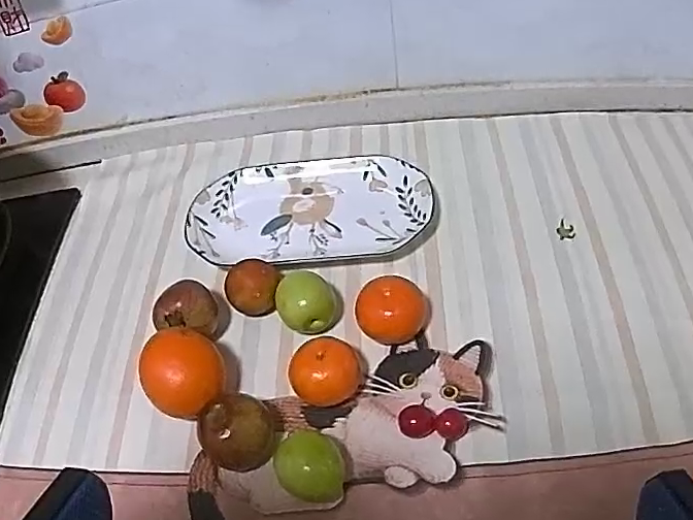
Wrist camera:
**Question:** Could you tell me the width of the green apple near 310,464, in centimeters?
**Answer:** 5.9 cm

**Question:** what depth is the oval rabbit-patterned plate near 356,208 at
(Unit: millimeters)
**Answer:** 715 mm

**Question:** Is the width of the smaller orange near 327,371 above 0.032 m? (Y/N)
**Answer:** Y

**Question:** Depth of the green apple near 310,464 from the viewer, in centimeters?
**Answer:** 48.8 cm

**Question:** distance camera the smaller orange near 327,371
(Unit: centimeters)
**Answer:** 54.3 cm

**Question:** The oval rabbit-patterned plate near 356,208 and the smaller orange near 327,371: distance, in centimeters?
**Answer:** 23.7 cm

